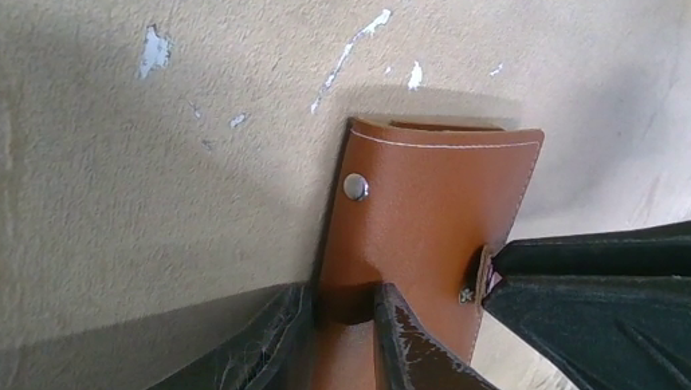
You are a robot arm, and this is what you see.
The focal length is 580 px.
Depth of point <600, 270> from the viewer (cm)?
~16.9 cm
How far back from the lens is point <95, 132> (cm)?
~10.1 cm
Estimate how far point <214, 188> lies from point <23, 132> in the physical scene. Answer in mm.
~38 mm
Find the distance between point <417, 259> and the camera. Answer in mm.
~160 mm
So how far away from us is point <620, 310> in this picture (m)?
~0.149 m
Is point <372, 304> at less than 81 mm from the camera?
no
